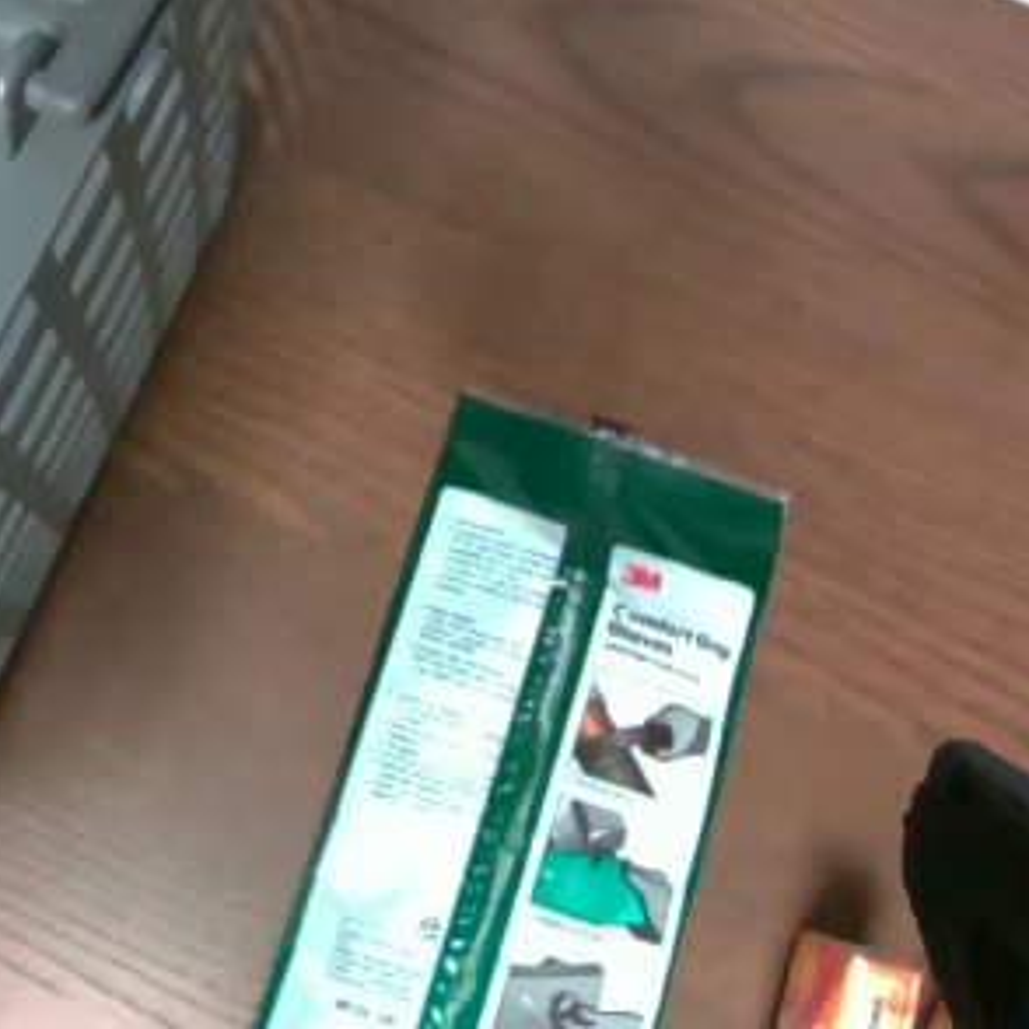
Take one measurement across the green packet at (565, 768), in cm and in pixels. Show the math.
True size ≈ 13.3 cm
Opposite edges: (364, 703), (707, 814)
Size in the image = √((707 − 364)² + (814 − 703)²) = 361 px
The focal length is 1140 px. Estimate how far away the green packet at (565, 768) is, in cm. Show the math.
Distance from the camera = focal length × true size / size in the image = 1140 × 13.3 / 361 = 42.0 cm
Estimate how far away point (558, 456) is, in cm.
45.5
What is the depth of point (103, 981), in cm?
39.5
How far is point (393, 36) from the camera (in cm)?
50.1
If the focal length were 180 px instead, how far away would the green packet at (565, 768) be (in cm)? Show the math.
Distance from the camera = focal length × true size / size in the image = 180 × 13.3 / 361 = 6.6 cm
